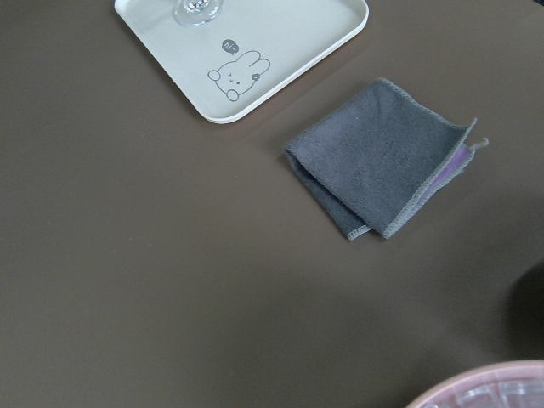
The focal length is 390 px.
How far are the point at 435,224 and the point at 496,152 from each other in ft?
0.287

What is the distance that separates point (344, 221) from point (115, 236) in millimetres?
228

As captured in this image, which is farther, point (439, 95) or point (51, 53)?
point (51, 53)

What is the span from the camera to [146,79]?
0.481 metres

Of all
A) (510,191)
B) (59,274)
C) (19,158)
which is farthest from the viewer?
(19,158)

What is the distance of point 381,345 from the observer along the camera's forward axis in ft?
0.984

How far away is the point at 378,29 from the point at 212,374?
1.264 ft

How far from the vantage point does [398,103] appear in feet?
1.222

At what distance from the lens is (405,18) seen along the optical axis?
1.409 ft

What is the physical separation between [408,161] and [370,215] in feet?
0.202

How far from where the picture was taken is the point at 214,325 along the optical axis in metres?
0.335

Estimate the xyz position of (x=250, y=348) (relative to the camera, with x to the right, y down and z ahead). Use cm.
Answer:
(-1.9, 11.9, 32.1)

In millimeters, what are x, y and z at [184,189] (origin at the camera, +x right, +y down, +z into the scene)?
(-90, -14, 400)

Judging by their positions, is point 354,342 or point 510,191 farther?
point 510,191

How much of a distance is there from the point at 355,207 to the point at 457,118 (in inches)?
5.19

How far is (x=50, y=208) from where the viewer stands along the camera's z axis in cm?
42.8

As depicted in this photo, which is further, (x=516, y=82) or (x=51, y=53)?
(x=51, y=53)

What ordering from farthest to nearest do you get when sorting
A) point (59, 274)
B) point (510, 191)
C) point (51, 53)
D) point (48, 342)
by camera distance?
point (51, 53) → point (59, 274) → point (48, 342) → point (510, 191)

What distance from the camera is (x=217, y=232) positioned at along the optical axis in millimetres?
371

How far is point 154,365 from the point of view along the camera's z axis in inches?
13.06

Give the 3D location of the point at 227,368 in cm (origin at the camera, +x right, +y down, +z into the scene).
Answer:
(-3.7, 13.4, 31.8)

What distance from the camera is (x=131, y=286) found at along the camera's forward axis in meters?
0.368

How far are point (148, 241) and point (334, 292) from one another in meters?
0.186
